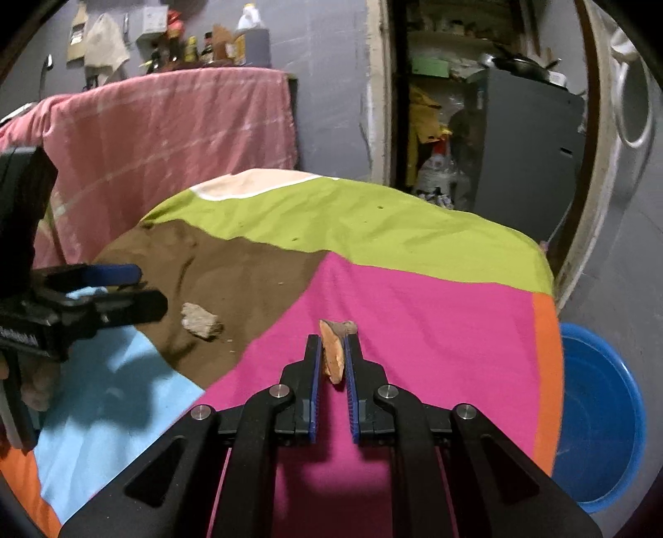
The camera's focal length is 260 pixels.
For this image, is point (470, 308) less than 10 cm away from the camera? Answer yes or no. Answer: No.
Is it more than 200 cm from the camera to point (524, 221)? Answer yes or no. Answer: No.
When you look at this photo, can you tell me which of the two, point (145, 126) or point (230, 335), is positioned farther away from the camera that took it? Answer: Point (145, 126).
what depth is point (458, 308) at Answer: About 14.9 cm.
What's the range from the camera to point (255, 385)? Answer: About 11.8 cm.
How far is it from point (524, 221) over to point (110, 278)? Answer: About 124.5 cm.
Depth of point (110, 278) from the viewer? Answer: About 14.8 cm.
